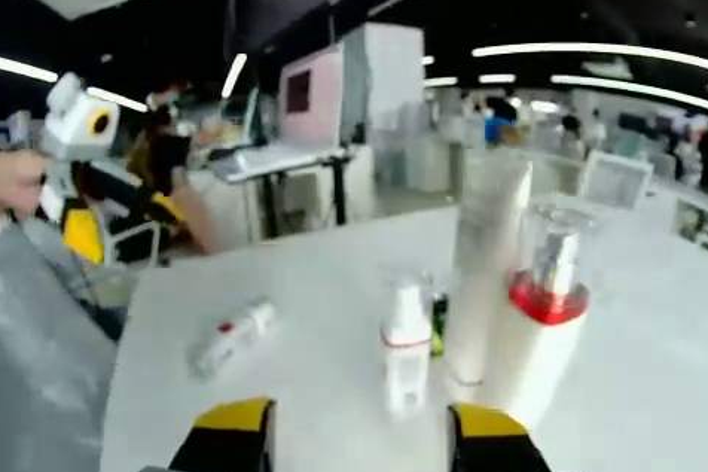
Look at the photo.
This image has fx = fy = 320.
Width-wise, the small bottle near 406,329 comes in at 3 centimeters.
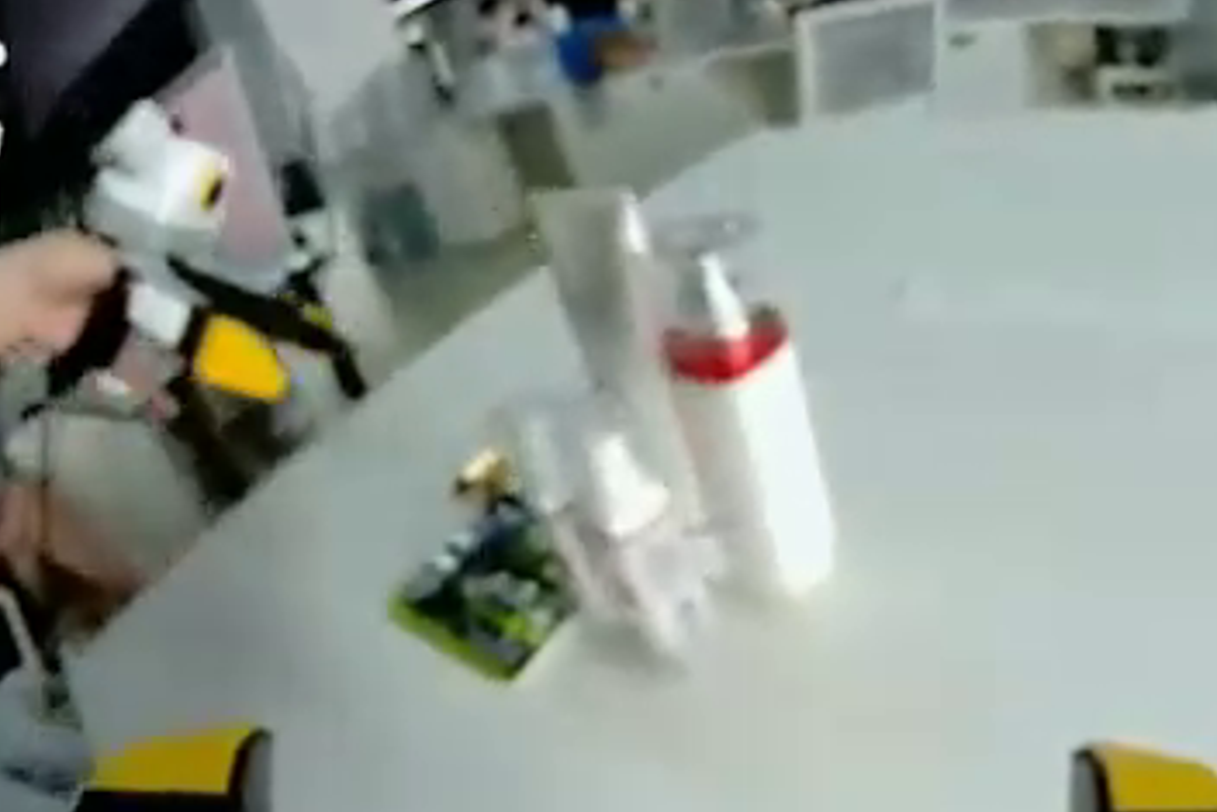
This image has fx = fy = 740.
Width-wise, the small white bottle near 727,343 comes in at 5 centimeters.
